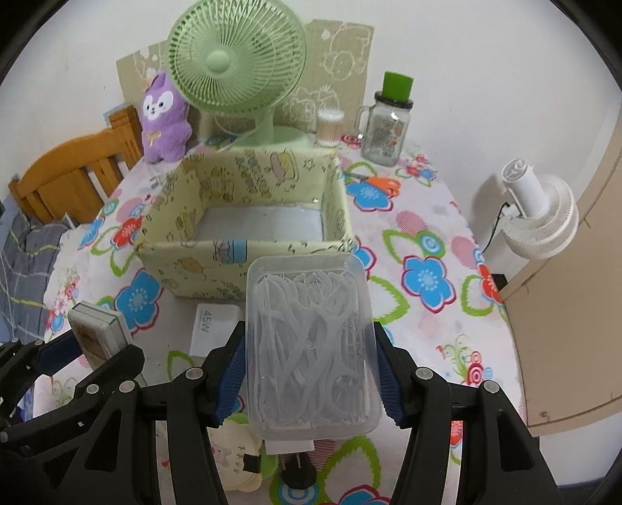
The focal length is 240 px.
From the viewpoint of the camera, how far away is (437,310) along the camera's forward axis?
0.837ft

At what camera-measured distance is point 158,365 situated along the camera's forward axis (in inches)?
8.08

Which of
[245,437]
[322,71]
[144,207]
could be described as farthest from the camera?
[322,71]

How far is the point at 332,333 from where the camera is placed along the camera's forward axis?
0.345 ft

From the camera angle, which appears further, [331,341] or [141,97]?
[141,97]

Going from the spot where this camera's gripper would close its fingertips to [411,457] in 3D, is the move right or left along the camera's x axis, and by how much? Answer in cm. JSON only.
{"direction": "right", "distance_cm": 2.5}

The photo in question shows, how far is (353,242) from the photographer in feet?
0.60

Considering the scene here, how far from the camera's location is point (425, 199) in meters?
0.37

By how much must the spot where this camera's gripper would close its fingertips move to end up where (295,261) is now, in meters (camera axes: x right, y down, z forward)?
(-0.009, -0.039, 0.002)

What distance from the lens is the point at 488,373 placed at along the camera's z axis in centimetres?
20.5

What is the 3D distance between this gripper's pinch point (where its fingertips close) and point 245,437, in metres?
0.13

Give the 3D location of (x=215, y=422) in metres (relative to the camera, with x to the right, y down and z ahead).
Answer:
(-0.030, 0.050, 0.061)

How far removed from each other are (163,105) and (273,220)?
0.37 m

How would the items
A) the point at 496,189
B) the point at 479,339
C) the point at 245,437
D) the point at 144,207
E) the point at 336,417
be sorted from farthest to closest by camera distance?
1. the point at 496,189
2. the point at 144,207
3. the point at 479,339
4. the point at 245,437
5. the point at 336,417

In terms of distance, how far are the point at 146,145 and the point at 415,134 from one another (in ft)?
2.11

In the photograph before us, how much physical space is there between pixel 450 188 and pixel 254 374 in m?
0.76

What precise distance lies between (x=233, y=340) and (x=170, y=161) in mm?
504

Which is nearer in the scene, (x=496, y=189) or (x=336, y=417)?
(x=336, y=417)

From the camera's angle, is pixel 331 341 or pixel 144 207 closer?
pixel 331 341

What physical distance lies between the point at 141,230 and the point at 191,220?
0.10 m

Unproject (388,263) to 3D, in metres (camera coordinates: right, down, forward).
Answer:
(0.100, -0.003, 0.292)

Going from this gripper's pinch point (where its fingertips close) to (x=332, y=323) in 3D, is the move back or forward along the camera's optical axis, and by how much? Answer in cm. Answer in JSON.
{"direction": "back", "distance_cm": 2.2}

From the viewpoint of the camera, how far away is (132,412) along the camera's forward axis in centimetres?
4.8

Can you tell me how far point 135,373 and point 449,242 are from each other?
394mm

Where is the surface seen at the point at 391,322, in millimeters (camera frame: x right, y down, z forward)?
(90, 62, 247)

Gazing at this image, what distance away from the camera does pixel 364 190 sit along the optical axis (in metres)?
0.38

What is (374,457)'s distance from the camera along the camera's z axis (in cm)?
16.5
